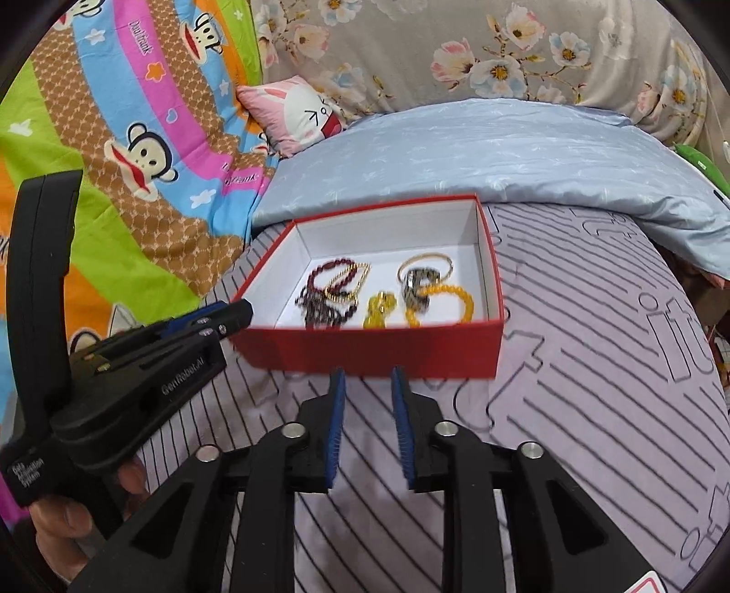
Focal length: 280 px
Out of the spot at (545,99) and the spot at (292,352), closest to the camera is the spot at (292,352).
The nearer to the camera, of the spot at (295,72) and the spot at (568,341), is the spot at (568,341).
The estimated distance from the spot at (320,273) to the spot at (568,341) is 28.8 cm.
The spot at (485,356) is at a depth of 17.5 cm.
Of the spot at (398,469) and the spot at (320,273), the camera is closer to the spot at (398,469).
